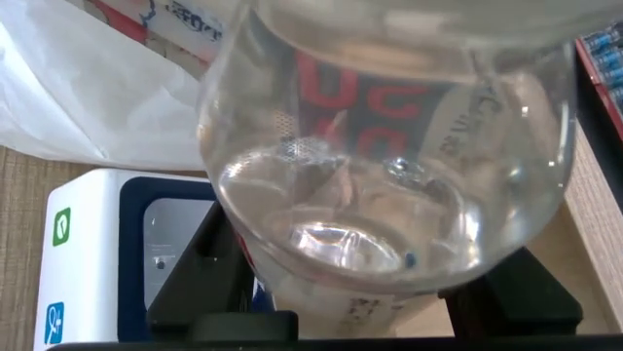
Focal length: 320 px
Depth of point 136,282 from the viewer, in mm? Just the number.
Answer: 156
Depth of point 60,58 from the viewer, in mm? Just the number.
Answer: 136
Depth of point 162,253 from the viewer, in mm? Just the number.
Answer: 172
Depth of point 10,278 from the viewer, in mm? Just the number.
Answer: 162
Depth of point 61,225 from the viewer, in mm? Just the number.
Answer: 166
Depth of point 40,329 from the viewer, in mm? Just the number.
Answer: 157
